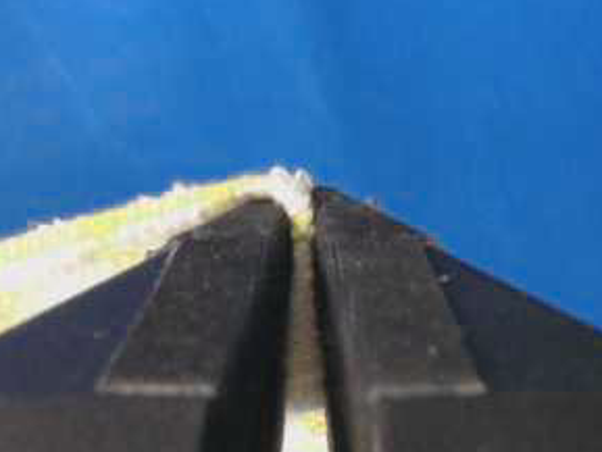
**Question:** How do the surface at x=136, y=67 and the surface at x=265, y=223 compare, which is closer to the camera?
**Answer:** surface at x=265, y=223

**Question:** Distance between the surface at x=367, y=19 and the surface at x=188, y=111 please
(in centimeters)
**Answer:** 4.2

**Question:** What's the depth to the surface at x=367, y=19 in centimeters?
**Answer:** 27.5

**Question:** Determine the distance from the surface at x=392, y=415 to the surface at x=265, y=223. (in centimeters)
**Answer:** 5.6

